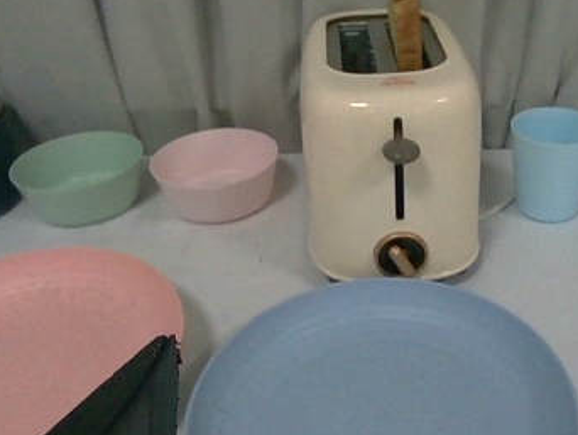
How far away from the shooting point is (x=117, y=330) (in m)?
0.51

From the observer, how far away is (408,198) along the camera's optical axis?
1.544 feet

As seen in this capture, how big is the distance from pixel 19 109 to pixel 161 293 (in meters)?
0.33

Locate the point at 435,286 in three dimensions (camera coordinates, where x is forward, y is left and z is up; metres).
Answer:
(0.483, -0.106, -0.050)

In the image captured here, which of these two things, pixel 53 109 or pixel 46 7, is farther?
pixel 53 109

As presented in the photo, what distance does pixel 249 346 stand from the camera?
463 mm

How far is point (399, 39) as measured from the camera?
491mm

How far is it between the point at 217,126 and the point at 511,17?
319 mm

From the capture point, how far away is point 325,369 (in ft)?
1.50

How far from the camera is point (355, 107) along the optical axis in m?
0.44

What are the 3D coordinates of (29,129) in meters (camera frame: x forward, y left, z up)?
(0.748, 0.273, 0.094)

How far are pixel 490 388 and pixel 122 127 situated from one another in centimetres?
48.2

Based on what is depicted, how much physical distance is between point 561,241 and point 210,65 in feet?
1.24

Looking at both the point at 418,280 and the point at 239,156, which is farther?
the point at 239,156

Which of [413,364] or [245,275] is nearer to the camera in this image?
[413,364]

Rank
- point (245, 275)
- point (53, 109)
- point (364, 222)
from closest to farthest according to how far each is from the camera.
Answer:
1. point (364, 222)
2. point (245, 275)
3. point (53, 109)

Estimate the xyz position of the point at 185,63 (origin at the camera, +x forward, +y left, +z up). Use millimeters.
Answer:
(677, 101, 153)

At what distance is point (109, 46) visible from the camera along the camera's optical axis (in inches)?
27.32

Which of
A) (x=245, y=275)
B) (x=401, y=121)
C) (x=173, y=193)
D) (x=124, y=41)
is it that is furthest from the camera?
(x=124, y=41)

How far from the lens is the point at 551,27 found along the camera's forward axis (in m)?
0.60

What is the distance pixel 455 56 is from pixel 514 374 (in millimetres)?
234

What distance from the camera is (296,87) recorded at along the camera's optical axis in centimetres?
67.9

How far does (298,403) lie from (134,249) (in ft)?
0.81
